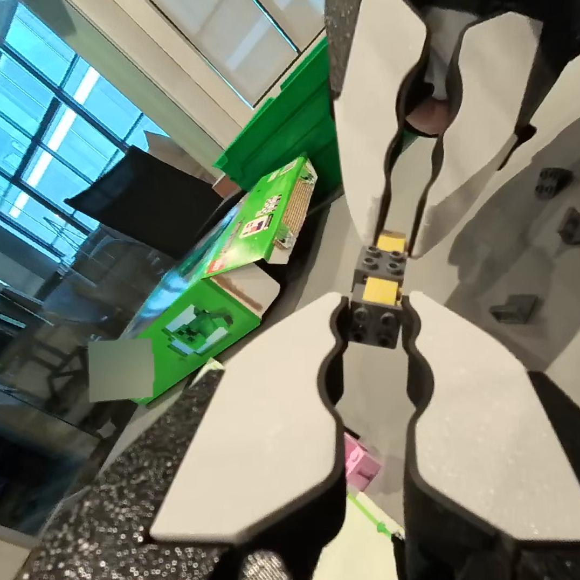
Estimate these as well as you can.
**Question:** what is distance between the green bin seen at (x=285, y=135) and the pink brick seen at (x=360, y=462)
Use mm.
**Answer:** approx. 464 mm

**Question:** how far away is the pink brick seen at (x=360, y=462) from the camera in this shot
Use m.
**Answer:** approx. 0.198 m

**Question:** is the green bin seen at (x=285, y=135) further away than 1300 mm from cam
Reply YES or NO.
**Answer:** NO

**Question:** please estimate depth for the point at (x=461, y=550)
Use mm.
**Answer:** approx. 62 mm

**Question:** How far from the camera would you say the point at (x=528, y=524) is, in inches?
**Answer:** approx. 2.2 in

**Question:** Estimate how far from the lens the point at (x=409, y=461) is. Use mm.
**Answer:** approx. 70 mm

